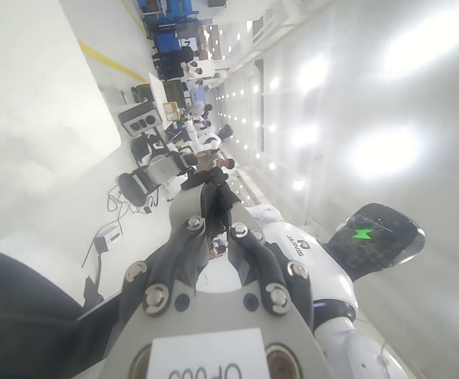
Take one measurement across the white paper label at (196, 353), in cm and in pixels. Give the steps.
Actual size ≈ 3.3 cm
Endpoints: (149, 353), (265, 353)
Size in pixels = 265 − 149 = 116 px
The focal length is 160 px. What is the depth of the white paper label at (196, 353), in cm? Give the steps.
Distance = focal length × actual size / size in pixels = 160 × 3.3 / 116 = 4.6 cm
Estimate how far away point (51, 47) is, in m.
0.410
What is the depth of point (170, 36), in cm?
457.7
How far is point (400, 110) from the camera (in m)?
2.957
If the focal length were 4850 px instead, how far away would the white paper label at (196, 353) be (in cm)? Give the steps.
Distance = focal length × actual size / size in pixels = 4850 × 3.3 / 116 = 138.0 cm
